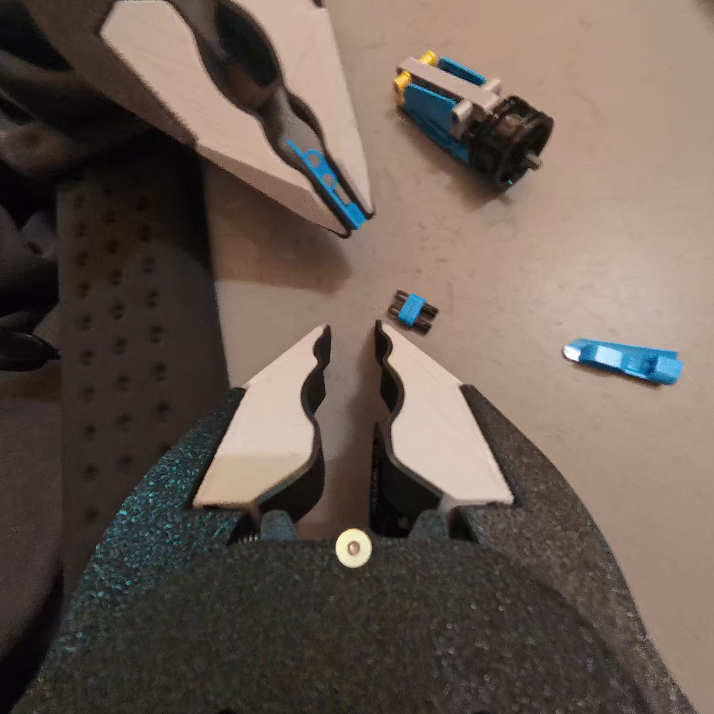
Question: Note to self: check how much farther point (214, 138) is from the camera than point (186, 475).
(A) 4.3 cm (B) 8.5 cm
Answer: (A) 4.3 cm

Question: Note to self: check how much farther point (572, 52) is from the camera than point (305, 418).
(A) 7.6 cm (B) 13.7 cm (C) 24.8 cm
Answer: (A) 7.6 cm

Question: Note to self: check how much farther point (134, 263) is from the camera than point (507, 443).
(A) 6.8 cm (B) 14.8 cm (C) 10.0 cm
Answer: (C) 10.0 cm

